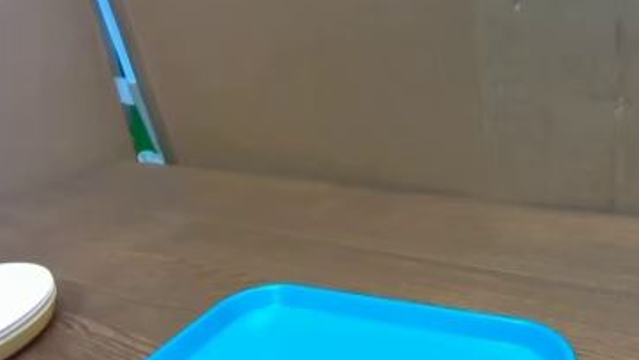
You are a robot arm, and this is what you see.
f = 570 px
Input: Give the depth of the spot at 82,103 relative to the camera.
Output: ~43.1 inches
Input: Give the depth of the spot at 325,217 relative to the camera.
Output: ~27.8 inches
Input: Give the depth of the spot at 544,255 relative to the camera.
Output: ~20.6 inches
